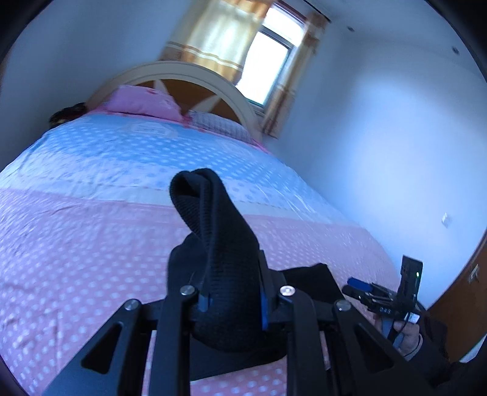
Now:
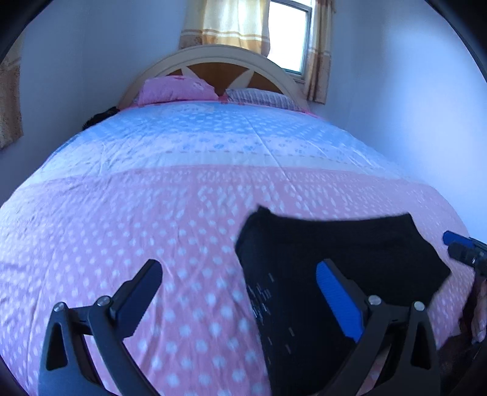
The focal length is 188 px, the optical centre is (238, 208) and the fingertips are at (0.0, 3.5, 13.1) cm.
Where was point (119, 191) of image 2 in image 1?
[111, 223]
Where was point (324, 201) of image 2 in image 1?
[264, 246]
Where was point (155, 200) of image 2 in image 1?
[145, 237]
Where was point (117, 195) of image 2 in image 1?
[110, 226]
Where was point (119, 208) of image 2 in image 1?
[116, 240]
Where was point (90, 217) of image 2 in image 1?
[91, 245]
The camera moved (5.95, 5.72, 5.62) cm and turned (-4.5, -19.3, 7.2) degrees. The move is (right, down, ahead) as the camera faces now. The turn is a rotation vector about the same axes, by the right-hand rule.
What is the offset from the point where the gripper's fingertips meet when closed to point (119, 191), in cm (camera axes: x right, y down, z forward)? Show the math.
In image 1: (111, 223)
Lens distortion: too large to triangulate
Depth: about 26.6 cm
Right of the camera: about -19.8 cm
Down from the camera: about -2.8 cm
Offset = (right, down, depth) - fingertips = (-19.8, -2.8, 26.6) - (0.0, 3.5, 13.1) = (-19.8, -6.3, 13.5) cm
Between the fingers? no
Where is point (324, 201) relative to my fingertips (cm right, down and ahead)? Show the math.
In image 1: (264, 246)
Lens distortion: too large to triangulate
Depth: about 32.7 cm
Right of the camera: about 16.2 cm
Down from the camera: about -1.4 cm
Offset = (right, down, depth) - fingertips = (16.2, -1.4, 32.7) - (0.0, 3.5, 13.1) = (16.2, -4.9, 19.6) cm
Between the fingers? no
